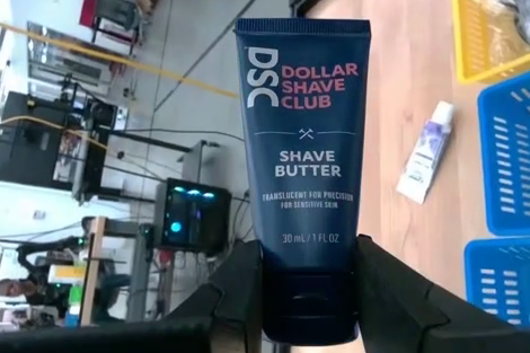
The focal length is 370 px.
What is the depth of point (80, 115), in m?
2.577
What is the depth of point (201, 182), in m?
3.327
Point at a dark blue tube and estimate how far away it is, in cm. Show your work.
Location: (302, 149)
Endpoints: (303, 18), (303, 345)
Apparent size = 345 - 18 = 327 px
True size ≈ 9.8 cm
Distance = focal length * true size / apparent size = 370 * 9.8 / 327 = 11.1 cm
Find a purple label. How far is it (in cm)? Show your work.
Location: (424, 152)
Endpoints: (408, 198), (448, 103)
Apparent size = sqrt((448 - 408)^2 + (198 - 103)^2) = 103 px
True size ≈ 10.1 cm
Distance = focal length * true size / apparent size = 370 * 10.1 / 103 = 36.3 cm
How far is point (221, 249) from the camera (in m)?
2.676
